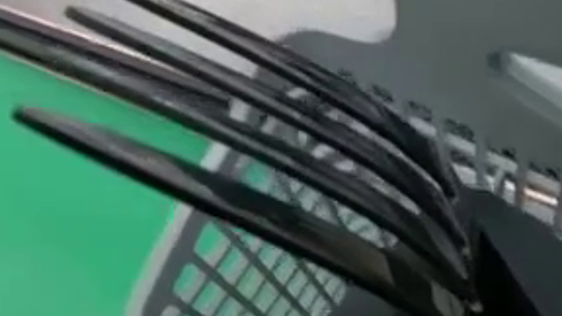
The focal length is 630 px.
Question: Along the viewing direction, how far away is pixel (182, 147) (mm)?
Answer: I'd say 358 millimeters.

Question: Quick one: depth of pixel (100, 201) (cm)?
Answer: The depth is 35.3 centimeters.

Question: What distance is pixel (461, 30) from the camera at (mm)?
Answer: Looks like 114 millimeters.

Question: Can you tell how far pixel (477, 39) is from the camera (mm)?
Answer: It's roughly 113 millimeters from the lens.

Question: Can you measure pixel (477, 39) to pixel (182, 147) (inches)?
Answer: I get 10.3 inches.

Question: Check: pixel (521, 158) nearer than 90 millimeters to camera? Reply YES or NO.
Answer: NO

